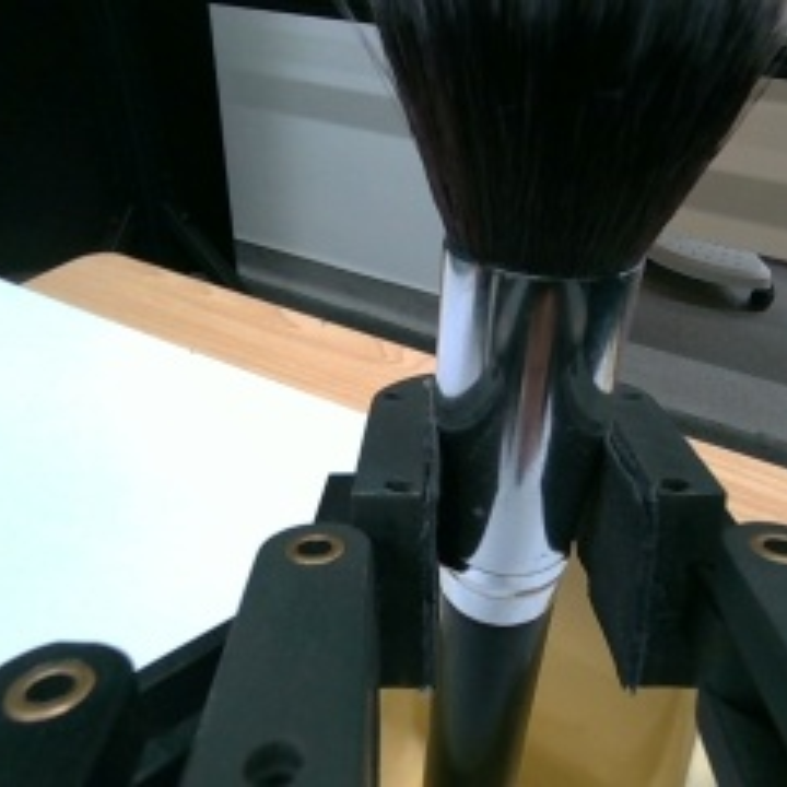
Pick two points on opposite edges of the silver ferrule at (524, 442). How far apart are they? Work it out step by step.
Actual span ≈ 1.9 cm
Edge pixels: (441, 437), (598, 448)
Apparent span = √((598 − 441)² + (448 − 437)²) = 157 px
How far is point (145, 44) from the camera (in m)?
1.255
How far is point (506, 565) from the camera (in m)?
0.094
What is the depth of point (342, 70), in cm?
143.4
